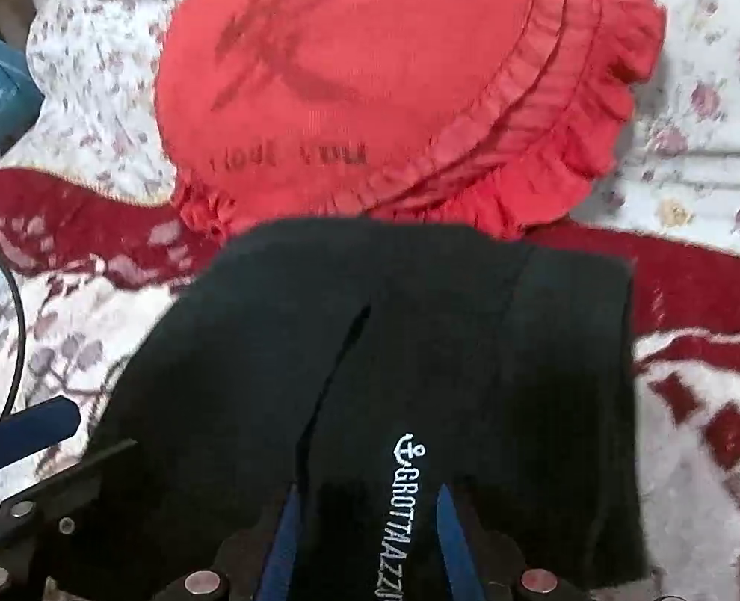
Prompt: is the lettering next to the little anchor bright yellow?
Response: no, it's white

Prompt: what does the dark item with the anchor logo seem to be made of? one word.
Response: fabric

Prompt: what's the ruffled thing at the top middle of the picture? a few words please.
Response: a red cushion with frilly edges

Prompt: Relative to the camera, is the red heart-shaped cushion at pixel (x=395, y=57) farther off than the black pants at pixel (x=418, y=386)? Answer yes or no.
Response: yes

